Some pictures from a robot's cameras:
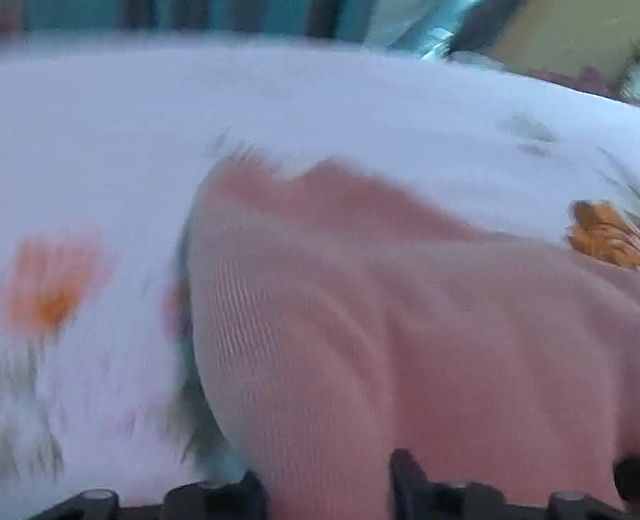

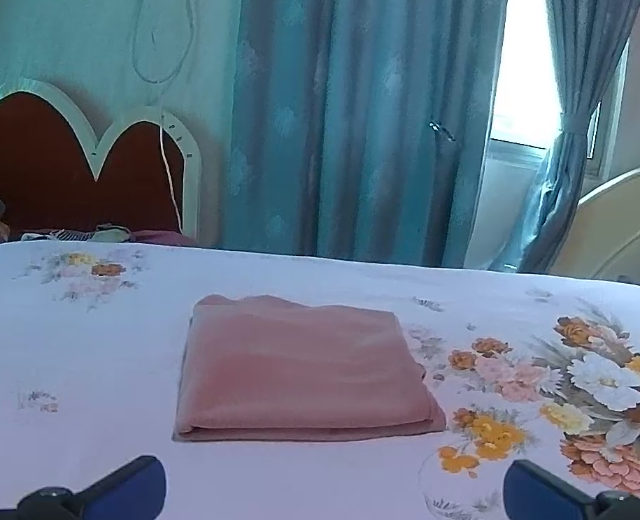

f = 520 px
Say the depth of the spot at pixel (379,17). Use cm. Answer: 147.8 centimeters
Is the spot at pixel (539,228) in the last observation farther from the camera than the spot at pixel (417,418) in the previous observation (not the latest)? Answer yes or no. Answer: yes
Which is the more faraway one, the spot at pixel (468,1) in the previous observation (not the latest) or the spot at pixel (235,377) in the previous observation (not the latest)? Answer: the spot at pixel (468,1) in the previous observation (not the latest)
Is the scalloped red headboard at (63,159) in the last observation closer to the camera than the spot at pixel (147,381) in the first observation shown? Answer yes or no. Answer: no
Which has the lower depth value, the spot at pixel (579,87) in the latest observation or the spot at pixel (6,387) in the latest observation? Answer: the spot at pixel (6,387) in the latest observation
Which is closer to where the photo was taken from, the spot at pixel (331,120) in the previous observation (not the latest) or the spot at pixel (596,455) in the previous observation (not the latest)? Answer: the spot at pixel (596,455) in the previous observation (not the latest)
